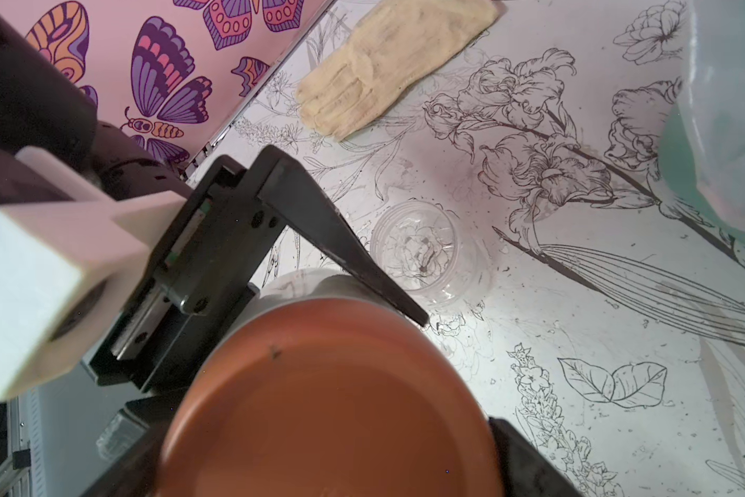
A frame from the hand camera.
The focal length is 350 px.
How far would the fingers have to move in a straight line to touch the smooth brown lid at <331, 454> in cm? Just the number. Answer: 2.0
